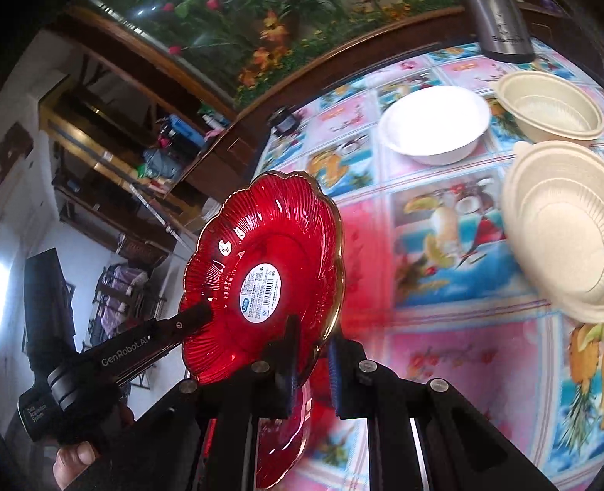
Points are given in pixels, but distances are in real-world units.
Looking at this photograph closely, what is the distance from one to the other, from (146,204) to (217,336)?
88.43 inches

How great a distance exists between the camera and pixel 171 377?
5.949 feet

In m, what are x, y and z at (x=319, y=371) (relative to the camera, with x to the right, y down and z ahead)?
(0.016, 0.116, 0.198)

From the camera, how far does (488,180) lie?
17.1cm

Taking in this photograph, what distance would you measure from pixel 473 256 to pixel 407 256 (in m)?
0.061

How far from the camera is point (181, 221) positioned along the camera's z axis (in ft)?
7.091

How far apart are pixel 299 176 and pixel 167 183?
1.945m

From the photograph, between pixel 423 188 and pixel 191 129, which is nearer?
pixel 423 188

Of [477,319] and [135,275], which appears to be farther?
[135,275]

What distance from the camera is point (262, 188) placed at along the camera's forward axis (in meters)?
0.178

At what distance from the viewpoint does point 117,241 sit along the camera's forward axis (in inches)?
139.76

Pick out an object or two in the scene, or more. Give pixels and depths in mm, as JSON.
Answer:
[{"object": "flowered tablecloth", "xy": [458, 341], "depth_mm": 136}, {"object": "white bowl", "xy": [435, 125], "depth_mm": 232}]

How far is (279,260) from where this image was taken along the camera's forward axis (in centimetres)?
16.7

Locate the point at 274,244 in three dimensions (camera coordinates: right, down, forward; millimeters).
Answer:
(-20, -1, 174)

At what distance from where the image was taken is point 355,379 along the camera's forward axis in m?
0.071

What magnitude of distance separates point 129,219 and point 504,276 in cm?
405.3

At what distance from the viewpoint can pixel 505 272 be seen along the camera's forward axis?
5.23 inches

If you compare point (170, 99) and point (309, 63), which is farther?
point (170, 99)
